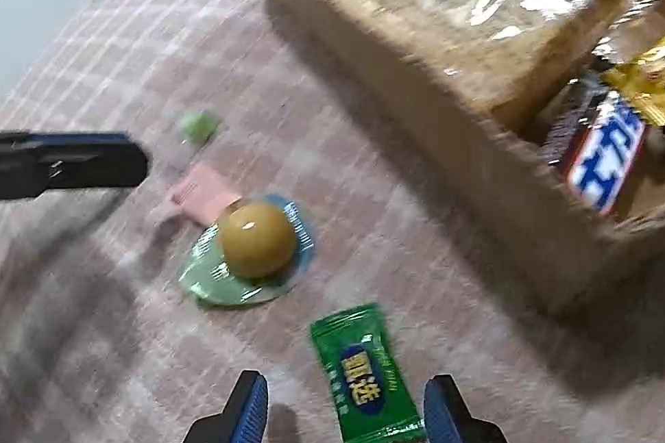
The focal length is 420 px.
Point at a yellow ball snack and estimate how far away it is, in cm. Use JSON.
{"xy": [257, 237], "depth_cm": 13.9}
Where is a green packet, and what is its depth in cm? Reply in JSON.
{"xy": [375, 407], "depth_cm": 12.3}
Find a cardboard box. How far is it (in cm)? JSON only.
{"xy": [570, 253], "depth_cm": 8.1}
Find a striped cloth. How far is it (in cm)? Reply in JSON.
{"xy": [82, 374], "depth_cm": 16.2}
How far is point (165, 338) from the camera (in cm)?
15.6
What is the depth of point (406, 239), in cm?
14.3
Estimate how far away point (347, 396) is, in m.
0.126
